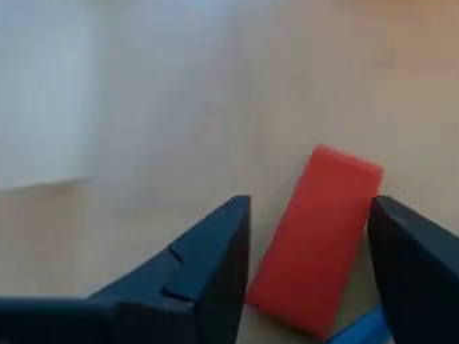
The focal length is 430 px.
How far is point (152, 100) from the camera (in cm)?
12.5
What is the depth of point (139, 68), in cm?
13.2
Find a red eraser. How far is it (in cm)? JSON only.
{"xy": [298, 286], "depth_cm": 9.6}
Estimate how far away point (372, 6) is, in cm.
14.7
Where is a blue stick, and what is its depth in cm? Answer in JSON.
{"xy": [356, 343], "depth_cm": 9.1}
